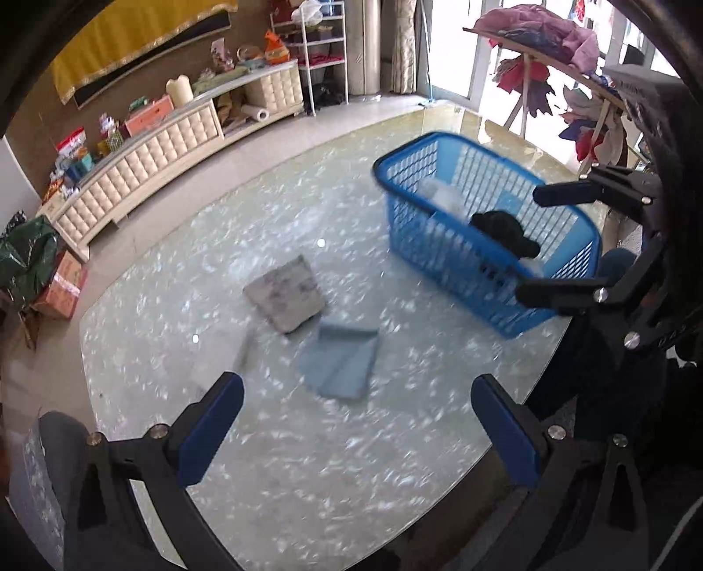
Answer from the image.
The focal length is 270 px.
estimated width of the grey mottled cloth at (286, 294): 0.080 metres.
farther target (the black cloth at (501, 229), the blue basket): The blue basket.
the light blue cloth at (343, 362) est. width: 0.084 metres.
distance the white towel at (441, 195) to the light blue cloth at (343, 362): 0.226 metres.
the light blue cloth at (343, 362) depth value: 0.295 metres.
